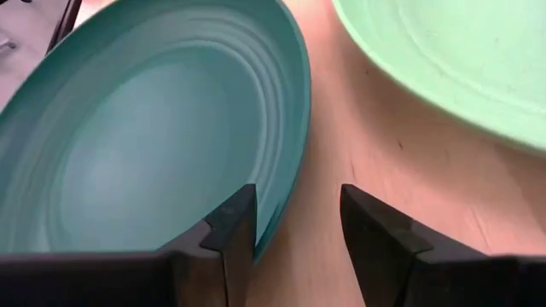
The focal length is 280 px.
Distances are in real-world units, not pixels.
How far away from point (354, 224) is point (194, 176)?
96 mm

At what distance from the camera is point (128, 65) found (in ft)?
0.683

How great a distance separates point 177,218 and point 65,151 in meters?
0.113

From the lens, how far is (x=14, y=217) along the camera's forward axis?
0.176 metres

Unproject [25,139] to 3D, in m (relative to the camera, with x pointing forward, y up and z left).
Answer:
(0.197, 0.009, 0.179)

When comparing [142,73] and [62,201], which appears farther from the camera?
[142,73]

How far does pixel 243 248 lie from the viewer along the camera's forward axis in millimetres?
78

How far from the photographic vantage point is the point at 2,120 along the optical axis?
195 millimetres

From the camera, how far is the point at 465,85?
11.9 centimetres

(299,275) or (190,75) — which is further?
(190,75)

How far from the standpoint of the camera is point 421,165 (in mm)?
122

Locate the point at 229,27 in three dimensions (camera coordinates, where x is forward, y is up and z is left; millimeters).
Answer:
(180, 81, 28)

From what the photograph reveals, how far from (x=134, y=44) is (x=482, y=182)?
236mm

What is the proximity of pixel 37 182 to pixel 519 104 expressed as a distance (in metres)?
0.274

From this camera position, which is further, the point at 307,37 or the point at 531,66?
the point at 307,37

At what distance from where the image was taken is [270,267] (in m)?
0.130

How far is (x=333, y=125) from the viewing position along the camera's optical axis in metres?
0.147

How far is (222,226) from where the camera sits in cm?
7.0

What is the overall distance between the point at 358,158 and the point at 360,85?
43 mm

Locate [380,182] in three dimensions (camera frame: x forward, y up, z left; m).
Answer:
(0.126, -0.014, -0.049)

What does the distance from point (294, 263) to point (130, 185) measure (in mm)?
111

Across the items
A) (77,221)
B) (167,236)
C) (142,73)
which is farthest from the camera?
(142,73)

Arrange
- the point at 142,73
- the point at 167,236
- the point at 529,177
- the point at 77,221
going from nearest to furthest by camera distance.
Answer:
the point at 529,177 < the point at 167,236 < the point at 77,221 < the point at 142,73
